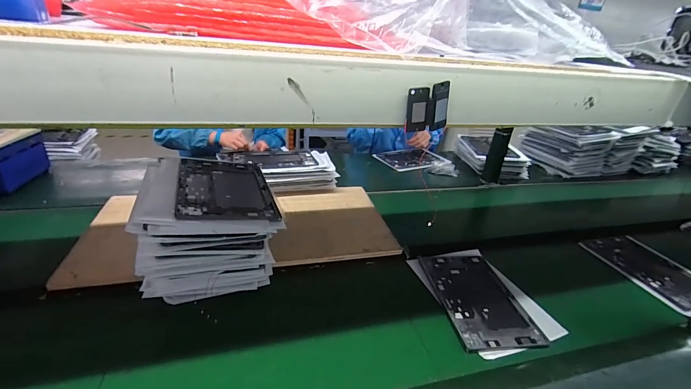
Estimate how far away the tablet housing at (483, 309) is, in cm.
68.5
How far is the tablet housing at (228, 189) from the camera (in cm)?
65.4
